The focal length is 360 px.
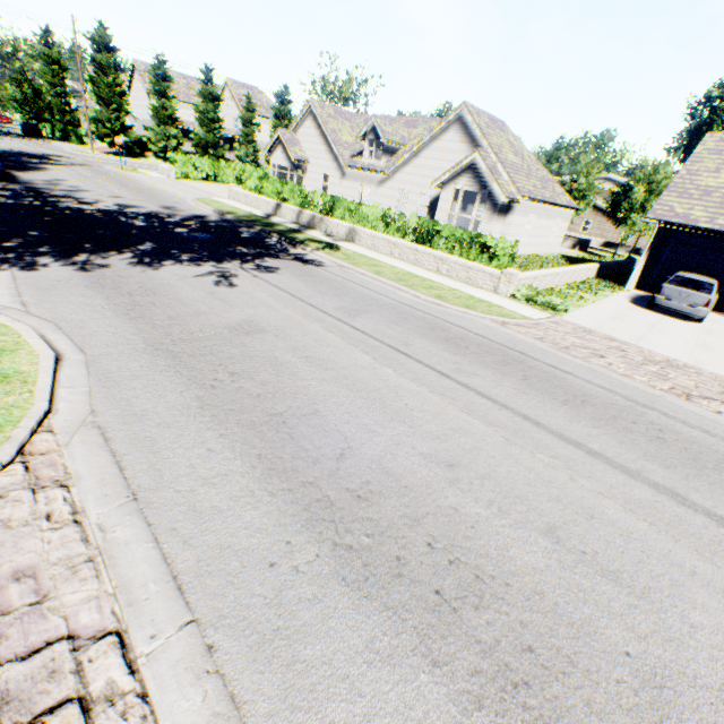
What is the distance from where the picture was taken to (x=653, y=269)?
19.5 m

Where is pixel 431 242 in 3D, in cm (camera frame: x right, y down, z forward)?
(311, -534, 1620)

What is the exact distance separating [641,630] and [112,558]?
14.6ft

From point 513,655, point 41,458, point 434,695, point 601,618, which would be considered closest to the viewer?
point 434,695

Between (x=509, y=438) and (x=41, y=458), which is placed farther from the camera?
(x=509, y=438)

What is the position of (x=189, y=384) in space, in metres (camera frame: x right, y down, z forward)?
(-2.46, 0.31, 5.17)

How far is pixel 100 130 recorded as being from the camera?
39781mm

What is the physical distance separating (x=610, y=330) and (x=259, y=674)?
1272cm

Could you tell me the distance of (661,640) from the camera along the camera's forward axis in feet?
10.0

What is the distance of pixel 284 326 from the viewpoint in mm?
7543

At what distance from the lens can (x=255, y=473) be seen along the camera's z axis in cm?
392

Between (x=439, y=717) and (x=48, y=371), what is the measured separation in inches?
222

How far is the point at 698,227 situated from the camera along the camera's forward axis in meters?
16.0

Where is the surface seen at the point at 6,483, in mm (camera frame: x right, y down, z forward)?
(-3259, 1114, 3316)

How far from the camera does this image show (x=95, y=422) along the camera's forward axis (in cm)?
420

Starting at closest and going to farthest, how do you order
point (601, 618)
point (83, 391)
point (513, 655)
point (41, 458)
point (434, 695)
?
point (434, 695) < point (513, 655) < point (601, 618) < point (41, 458) < point (83, 391)

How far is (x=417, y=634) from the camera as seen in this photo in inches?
109

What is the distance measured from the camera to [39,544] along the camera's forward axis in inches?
113

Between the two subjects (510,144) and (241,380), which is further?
(510,144)

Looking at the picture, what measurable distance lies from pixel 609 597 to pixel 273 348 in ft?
18.3

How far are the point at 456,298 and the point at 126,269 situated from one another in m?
9.17

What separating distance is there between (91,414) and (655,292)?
61.5 ft
